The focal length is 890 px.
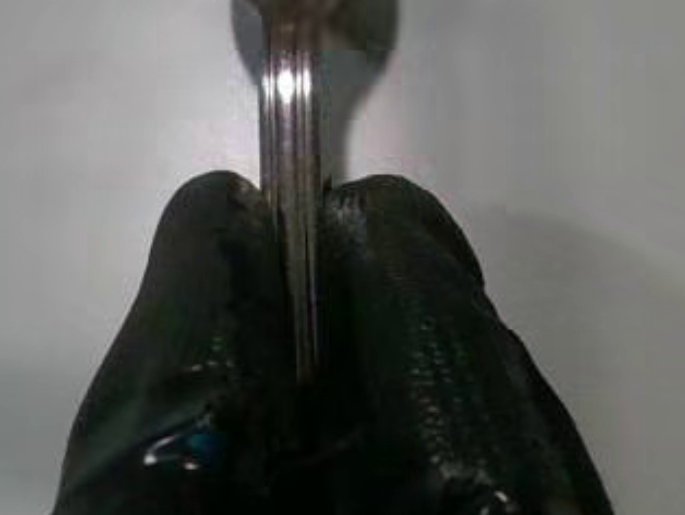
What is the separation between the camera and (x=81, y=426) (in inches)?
3.05

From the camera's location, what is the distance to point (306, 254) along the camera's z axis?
9.5 centimetres

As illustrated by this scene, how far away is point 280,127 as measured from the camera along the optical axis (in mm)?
109

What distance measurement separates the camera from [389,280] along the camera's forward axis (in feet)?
0.257

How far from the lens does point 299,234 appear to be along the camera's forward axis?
9.8 centimetres
